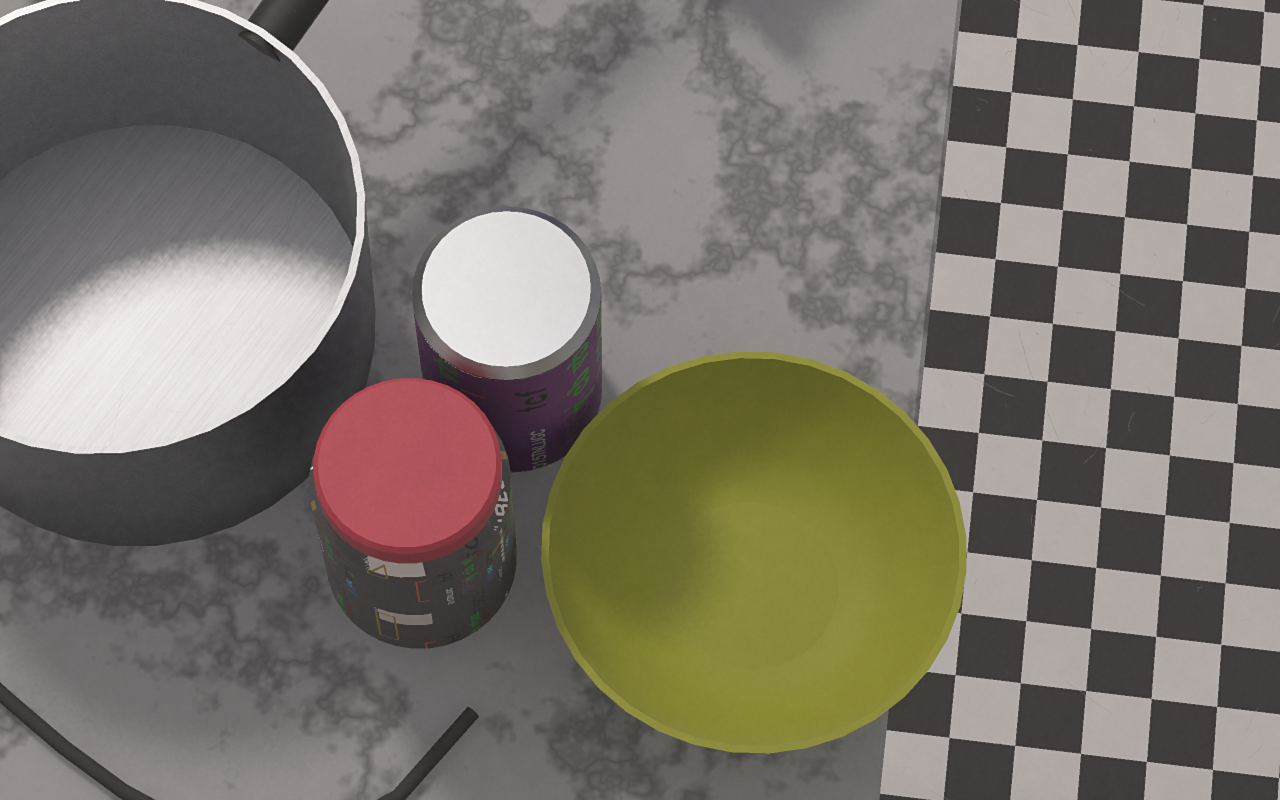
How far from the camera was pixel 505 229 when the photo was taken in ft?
4.623

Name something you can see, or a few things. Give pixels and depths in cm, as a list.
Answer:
- jar (414, 513): 135.9 cm

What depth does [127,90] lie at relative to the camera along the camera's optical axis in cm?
151.3

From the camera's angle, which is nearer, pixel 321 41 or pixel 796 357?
pixel 796 357

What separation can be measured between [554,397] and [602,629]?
97 mm

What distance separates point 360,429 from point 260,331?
0.151m

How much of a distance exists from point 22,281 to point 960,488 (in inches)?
38.87

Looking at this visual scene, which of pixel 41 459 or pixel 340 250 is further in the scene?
pixel 340 250

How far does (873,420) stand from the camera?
4.778ft

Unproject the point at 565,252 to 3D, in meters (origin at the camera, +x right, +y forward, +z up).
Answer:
(-0.029, 1.406, 0.058)

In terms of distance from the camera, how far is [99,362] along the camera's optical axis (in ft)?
4.926

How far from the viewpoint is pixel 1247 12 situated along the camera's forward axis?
8.227 ft

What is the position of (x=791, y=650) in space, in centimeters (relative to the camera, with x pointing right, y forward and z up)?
(6.2, 145.7, -10.2)

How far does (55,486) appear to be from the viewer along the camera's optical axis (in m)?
1.412

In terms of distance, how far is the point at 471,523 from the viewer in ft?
4.458

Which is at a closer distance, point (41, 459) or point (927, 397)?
point (41, 459)

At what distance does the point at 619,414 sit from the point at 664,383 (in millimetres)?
22

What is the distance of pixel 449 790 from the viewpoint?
4.718ft
